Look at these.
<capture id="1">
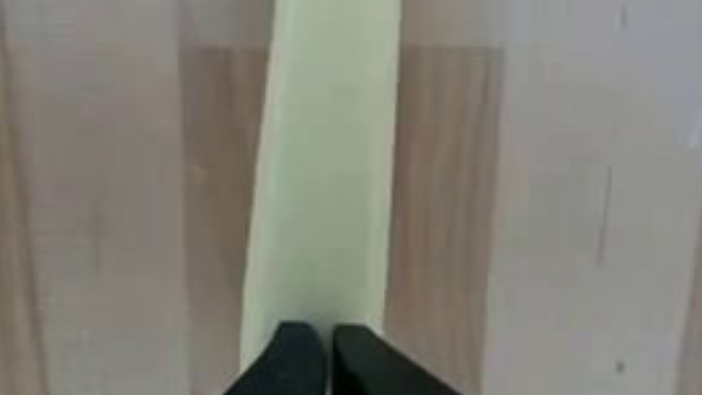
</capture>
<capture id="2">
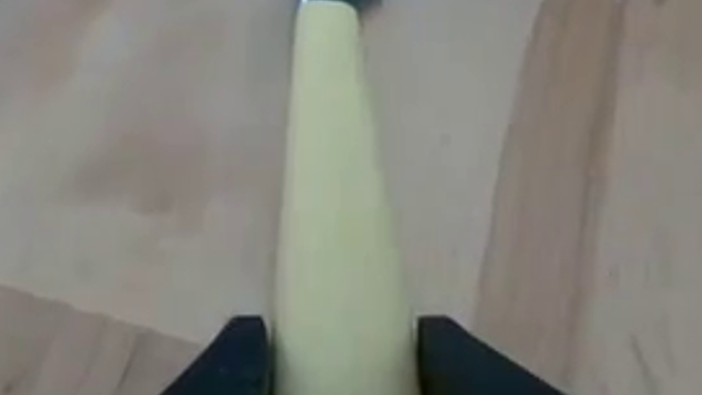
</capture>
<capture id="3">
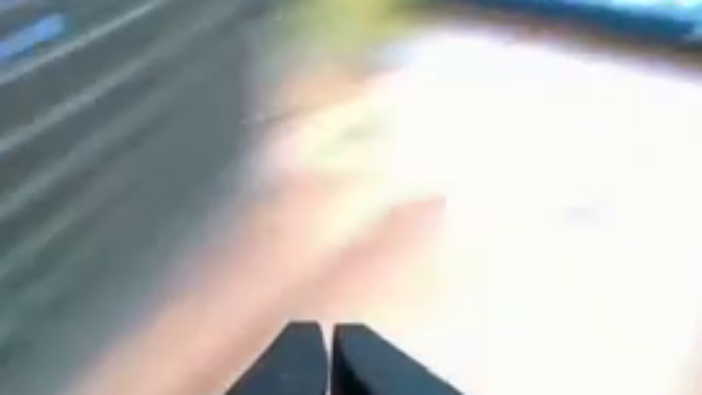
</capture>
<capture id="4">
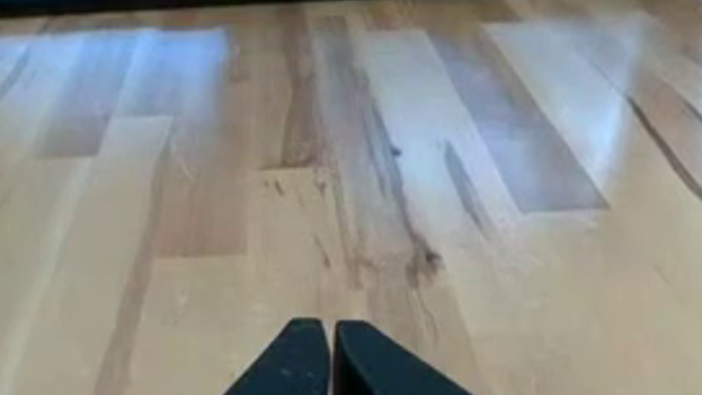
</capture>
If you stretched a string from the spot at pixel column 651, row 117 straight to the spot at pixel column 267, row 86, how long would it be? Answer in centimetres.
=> 24.0 cm
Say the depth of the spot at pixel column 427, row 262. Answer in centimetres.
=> 38.7 cm
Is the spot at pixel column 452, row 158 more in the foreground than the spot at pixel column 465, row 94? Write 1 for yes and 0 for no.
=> 1
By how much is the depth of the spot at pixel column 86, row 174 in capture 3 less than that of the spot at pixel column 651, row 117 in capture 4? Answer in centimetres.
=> 29.2 cm
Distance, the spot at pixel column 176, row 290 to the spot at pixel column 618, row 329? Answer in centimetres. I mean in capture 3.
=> 15.4 cm
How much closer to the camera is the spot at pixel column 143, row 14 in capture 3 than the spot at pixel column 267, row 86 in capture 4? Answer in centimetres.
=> 33.0 cm
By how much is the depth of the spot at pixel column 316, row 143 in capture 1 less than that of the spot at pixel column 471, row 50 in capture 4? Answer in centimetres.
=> 50.7 cm
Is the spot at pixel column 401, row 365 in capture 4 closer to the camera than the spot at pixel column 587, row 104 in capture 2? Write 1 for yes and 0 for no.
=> 1
